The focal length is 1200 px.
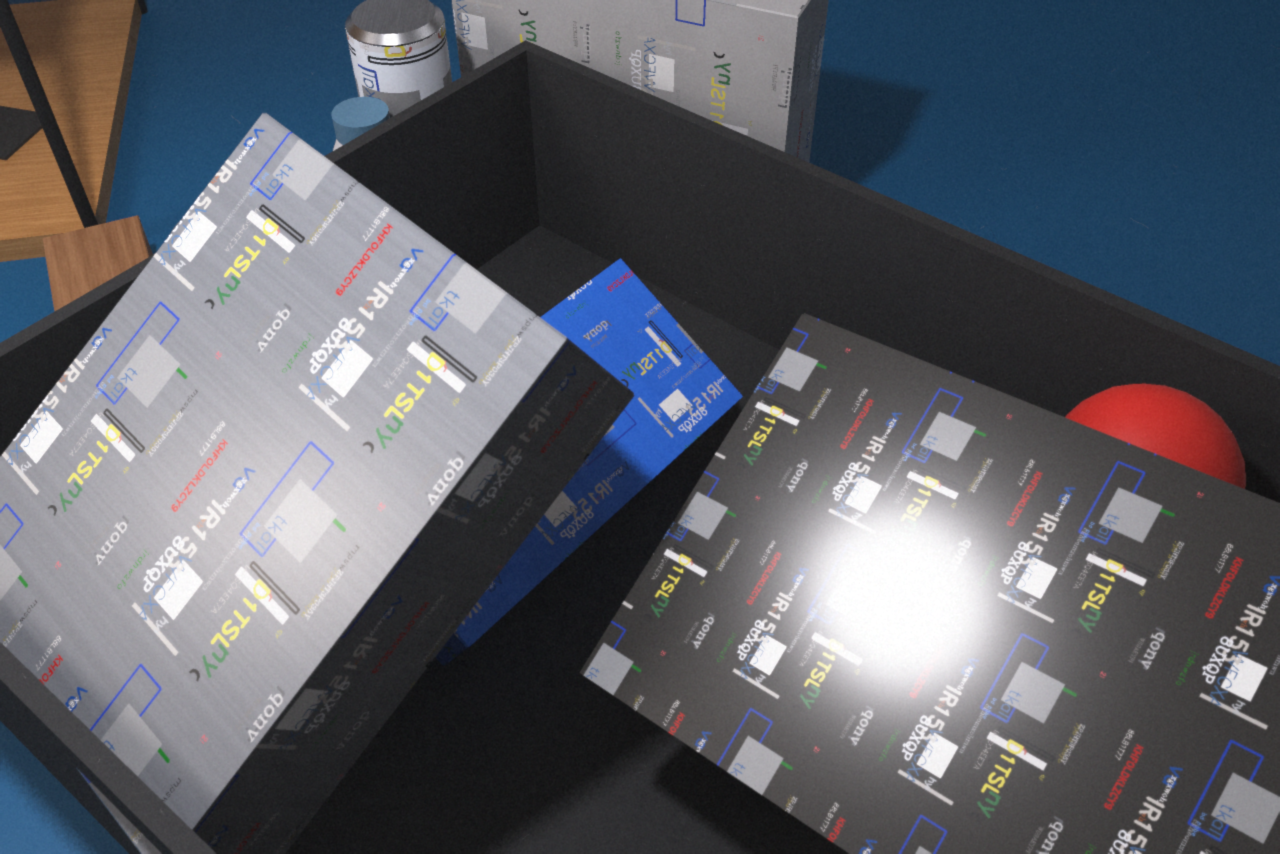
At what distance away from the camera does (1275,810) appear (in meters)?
0.329

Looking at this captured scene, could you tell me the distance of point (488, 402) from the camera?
0.370 m

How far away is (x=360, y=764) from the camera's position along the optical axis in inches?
19.20

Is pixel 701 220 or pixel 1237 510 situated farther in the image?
pixel 701 220

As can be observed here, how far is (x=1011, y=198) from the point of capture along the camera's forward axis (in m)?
0.758

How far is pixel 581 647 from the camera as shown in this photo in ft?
1.726

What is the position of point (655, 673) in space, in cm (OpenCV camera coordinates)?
(0.5, 8.5, 41.5)

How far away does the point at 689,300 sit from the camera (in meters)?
0.683

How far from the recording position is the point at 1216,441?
1.471 ft

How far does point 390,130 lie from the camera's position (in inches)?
23.49

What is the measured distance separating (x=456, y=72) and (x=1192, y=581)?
657mm

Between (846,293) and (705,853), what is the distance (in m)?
0.280

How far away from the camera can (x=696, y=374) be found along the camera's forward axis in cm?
55.7

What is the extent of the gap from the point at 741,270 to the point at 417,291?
0.282m

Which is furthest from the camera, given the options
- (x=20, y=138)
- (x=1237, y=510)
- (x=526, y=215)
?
(x=20, y=138)

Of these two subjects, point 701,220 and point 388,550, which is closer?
point 388,550

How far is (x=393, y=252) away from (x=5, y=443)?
0.222 m

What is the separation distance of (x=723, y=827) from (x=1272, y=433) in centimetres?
27.4

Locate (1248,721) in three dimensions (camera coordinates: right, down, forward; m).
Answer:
(0.172, 0.083, 0.340)

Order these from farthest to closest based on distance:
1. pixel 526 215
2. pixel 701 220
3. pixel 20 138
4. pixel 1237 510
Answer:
1. pixel 20 138
2. pixel 526 215
3. pixel 701 220
4. pixel 1237 510

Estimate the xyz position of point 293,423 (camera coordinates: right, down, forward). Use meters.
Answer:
(-0.114, -0.001, 0.395)

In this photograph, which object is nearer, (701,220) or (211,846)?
(211,846)

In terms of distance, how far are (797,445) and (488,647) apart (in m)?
0.180
